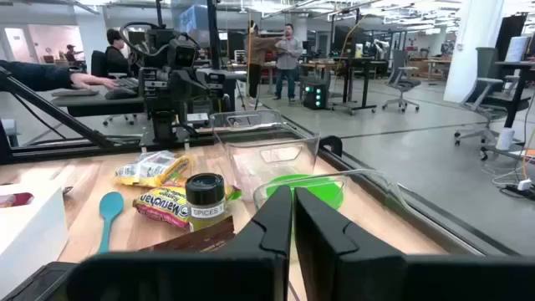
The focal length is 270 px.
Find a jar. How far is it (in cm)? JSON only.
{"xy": [205, 184], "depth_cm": 30.6}
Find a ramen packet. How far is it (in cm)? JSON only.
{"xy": [156, 168], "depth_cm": 52.8}
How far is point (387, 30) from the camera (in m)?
4.817
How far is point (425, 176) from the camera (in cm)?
261.2
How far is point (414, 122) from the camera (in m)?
4.136
